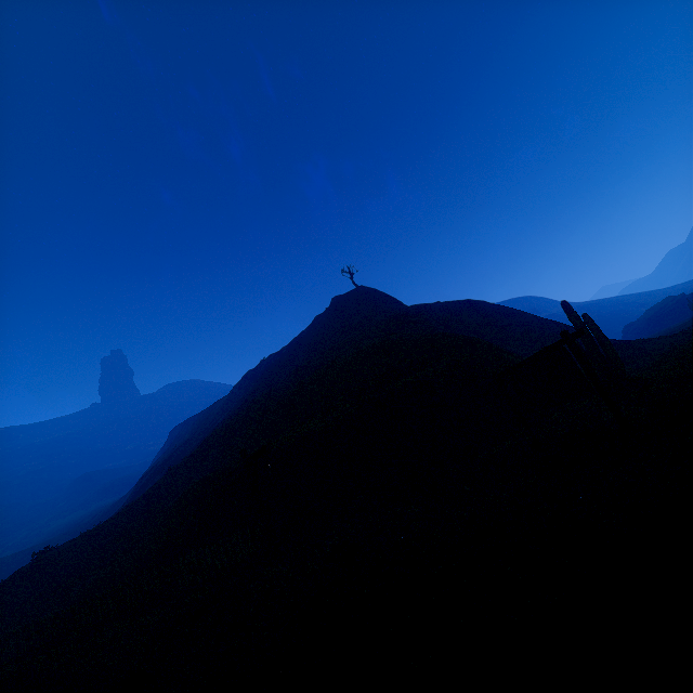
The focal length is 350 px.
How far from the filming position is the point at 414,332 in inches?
893

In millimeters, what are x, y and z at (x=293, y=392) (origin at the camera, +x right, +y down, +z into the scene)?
(-3180, 2787, 20984)

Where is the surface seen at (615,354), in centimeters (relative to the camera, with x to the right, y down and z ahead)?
(1099, 33, 1415)

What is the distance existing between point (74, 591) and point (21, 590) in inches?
180

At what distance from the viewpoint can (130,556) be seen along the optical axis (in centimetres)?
1602

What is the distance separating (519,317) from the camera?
3409cm

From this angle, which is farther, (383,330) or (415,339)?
(383,330)

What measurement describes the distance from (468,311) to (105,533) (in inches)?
1371

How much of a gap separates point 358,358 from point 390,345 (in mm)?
1863

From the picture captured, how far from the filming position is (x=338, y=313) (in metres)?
43.4

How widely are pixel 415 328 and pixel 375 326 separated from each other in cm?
487

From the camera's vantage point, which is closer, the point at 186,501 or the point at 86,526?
the point at 186,501

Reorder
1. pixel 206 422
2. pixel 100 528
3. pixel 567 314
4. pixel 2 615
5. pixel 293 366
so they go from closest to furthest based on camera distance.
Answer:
pixel 567 314, pixel 2 615, pixel 100 528, pixel 293 366, pixel 206 422

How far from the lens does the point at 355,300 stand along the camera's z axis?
4219 cm

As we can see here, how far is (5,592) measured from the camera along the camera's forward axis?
19875 mm

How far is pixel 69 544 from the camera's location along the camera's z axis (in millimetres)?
24031

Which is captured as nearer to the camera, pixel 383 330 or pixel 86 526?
pixel 383 330

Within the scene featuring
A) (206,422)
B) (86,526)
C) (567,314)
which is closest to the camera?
(567,314)

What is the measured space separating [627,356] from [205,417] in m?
58.9

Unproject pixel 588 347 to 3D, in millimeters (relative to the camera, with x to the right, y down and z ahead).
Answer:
(10515, 24, 15055)

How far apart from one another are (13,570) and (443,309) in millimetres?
74812

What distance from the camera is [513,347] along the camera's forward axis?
2752 centimetres

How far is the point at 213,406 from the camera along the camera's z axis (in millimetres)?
61844
